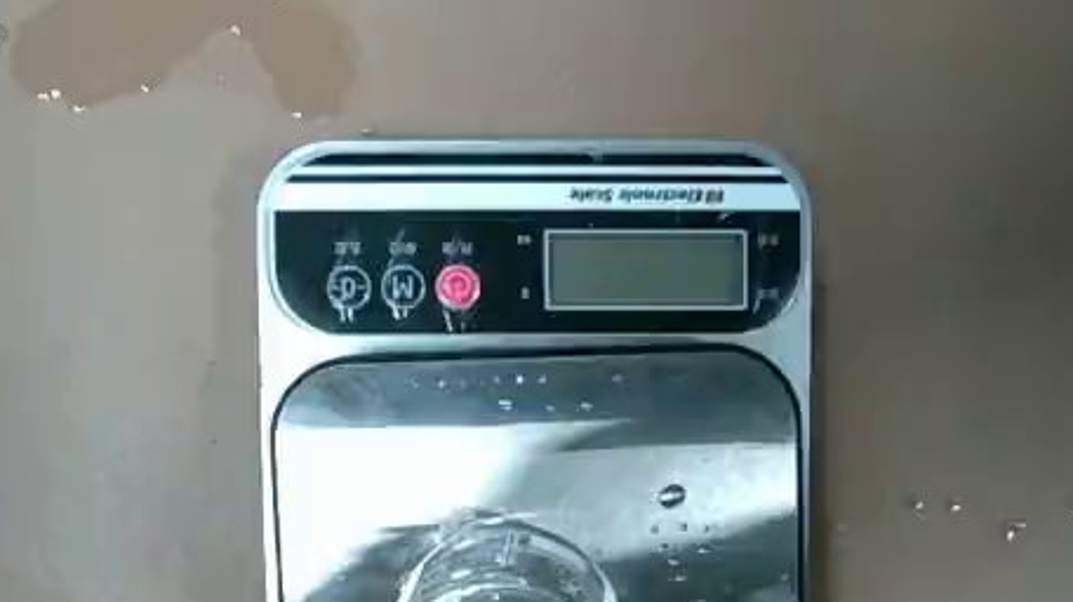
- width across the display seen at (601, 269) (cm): 2.1
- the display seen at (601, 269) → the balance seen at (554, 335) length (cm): 2.2
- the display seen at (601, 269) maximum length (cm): 5.3
